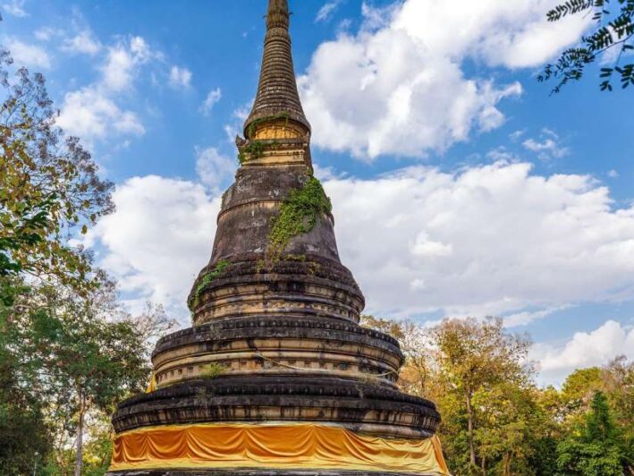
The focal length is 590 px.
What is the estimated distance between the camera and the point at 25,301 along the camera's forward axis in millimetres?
20419

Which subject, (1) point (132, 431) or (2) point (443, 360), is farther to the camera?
(2) point (443, 360)

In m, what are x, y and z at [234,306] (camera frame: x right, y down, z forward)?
(-2.07, 1.71, 14.73)

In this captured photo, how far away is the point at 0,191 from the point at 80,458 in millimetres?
18335

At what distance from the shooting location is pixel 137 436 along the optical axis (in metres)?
12.4

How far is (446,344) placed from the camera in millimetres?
32088

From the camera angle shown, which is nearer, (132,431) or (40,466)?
(132,431)

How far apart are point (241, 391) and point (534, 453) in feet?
87.4

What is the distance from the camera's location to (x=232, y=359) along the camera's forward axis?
1324 cm

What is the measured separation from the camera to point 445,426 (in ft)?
109

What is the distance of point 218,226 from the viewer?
17.3m

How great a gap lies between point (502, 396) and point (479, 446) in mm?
2862

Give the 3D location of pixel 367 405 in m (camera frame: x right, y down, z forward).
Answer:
(0.96, 3.28, 11.71)

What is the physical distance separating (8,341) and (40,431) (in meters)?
4.99

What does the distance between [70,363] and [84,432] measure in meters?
10.9

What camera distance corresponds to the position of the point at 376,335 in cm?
1431

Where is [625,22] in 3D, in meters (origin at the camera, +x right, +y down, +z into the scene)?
(1.56, -1.09, 3.15)

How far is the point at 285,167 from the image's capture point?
17.5 m

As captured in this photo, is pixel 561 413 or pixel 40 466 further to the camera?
pixel 561 413

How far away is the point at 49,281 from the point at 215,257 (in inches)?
228

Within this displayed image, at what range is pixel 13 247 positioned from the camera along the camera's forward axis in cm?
591

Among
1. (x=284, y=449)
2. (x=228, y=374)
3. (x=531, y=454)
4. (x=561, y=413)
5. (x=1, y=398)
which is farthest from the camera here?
(x=561, y=413)

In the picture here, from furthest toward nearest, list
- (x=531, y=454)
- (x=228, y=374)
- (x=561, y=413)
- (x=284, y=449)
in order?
1. (x=561, y=413)
2. (x=531, y=454)
3. (x=228, y=374)
4. (x=284, y=449)
